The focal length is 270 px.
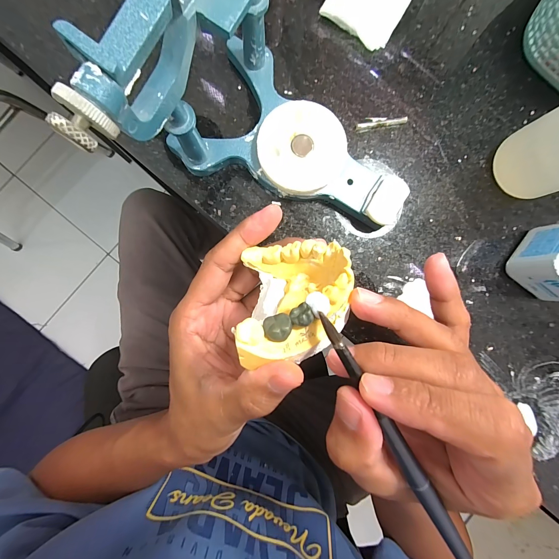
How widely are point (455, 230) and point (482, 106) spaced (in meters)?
0.090

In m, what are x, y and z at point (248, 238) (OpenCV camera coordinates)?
(-0.017, -0.022, 0.143)

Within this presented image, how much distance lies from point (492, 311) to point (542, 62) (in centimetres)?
17.1

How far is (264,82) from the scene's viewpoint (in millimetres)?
173

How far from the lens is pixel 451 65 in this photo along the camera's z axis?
0.189 metres

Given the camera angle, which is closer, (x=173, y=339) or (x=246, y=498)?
(x=173, y=339)

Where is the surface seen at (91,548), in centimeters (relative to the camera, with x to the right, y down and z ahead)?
(-13.0, 18.6, 18.5)

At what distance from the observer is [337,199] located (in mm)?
176

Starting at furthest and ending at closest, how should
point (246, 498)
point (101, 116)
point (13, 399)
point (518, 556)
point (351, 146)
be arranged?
point (13, 399) > point (518, 556) > point (246, 498) > point (351, 146) > point (101, 116)

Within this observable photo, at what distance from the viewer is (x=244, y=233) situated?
0.463 ft

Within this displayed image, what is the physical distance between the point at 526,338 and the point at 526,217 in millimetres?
87

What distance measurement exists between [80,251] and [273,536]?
3.412 ft

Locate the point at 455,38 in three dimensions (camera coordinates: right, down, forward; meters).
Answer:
(0.124, -0.170, 0.188)

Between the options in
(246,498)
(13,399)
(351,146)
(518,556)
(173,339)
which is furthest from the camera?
(13,399)

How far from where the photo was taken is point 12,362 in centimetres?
95.9

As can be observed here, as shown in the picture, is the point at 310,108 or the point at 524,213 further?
the point at 524,213

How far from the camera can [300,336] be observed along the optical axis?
11.4 cm

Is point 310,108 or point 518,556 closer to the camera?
point 310,108

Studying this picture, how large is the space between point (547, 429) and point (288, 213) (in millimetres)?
242

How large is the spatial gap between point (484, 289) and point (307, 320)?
0.157 metres

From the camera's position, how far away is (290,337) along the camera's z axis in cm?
11.2

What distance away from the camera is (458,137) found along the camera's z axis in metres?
0.190

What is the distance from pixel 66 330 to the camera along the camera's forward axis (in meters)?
0.935
